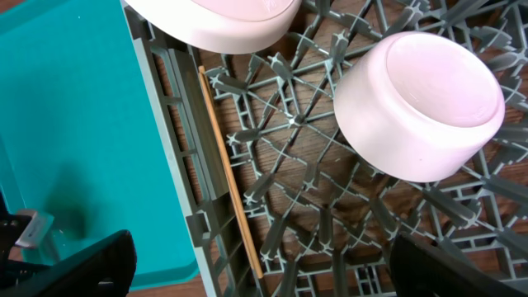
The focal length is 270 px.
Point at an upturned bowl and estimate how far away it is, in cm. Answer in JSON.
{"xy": [421, 107], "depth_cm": 16.8}
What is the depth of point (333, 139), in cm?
28.7
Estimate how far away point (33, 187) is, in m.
0.402
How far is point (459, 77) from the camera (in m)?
0.184
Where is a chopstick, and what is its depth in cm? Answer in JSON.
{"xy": [229, 174], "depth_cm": 29.8}
